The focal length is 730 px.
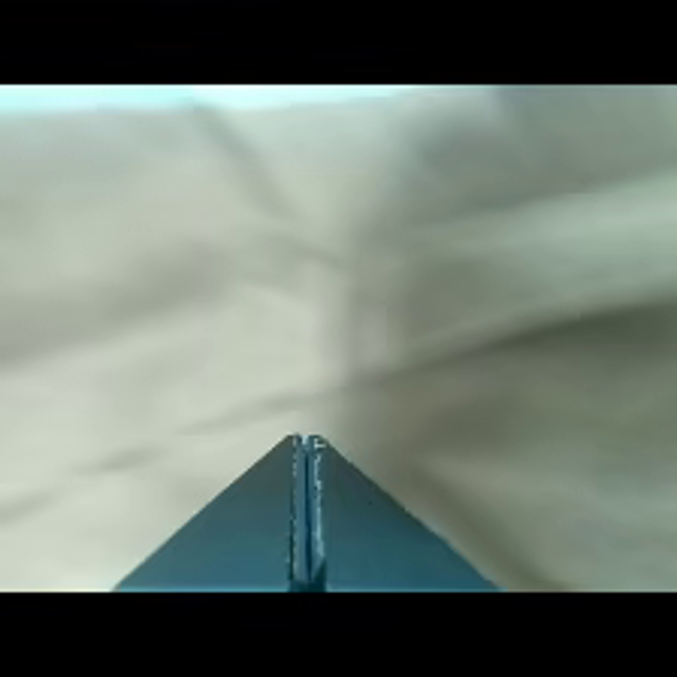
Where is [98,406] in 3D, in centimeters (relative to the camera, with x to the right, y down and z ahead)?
(-6.8, 1.8, 22.6)

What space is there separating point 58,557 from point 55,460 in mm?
34

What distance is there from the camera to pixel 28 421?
0.696 feet

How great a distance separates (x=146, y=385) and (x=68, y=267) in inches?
1.88

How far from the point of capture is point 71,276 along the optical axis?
0.209 metres

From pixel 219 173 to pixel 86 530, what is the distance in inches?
4.83

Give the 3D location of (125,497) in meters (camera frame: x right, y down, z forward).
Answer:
(-0.063, 0.049, 0.241)

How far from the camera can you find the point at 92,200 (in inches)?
8.13

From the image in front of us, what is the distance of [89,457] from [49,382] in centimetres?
3.0

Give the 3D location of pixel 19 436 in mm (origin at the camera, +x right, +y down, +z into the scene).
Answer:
(-86, 25, 212)

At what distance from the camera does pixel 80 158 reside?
20.1 cm

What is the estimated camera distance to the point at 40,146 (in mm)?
193

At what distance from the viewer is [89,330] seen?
21.7 centimetres

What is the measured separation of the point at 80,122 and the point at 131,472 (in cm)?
11.1

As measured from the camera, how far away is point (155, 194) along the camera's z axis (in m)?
0.219

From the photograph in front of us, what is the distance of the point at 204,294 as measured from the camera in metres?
0.241

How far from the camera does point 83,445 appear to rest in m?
0.226

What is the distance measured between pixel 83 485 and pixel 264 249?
0.098 metres
